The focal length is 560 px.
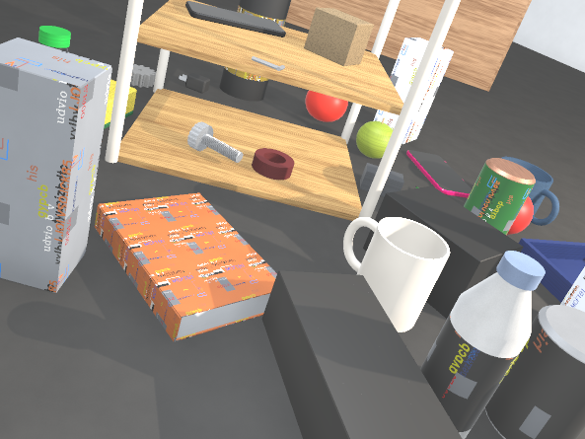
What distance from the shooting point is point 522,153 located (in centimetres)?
124.8

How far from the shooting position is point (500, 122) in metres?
1.43

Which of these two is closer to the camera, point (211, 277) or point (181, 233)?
point (211, 277)

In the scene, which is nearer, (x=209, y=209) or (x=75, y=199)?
(x=75, y=199)

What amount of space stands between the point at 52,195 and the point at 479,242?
1.406 ft

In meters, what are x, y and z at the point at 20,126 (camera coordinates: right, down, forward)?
(-0.198, -0.067, 0.401)

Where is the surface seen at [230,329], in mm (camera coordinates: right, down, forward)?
(-55, 97, 500)

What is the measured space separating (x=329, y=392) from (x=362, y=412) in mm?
25

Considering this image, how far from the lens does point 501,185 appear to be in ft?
2.31

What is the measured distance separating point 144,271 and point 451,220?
0.34 metres

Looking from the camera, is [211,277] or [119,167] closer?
[211,277]

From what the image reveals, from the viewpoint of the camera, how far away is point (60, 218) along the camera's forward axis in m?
0.44

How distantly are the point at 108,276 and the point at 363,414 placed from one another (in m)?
0.26

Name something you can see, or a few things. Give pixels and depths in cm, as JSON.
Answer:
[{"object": "box", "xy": [338, 36], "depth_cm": 75.5}, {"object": "gear", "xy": [142, 76], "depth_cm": 92.1}, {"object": "phone", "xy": [440, 174], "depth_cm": 96.2}, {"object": "bolt", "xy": [206, 140], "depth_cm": 75.2}]

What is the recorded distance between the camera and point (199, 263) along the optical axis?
1.708 feet

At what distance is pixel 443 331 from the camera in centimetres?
44.3

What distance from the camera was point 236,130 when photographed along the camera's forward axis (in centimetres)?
86.7

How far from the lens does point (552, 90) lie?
210.7 centimetres
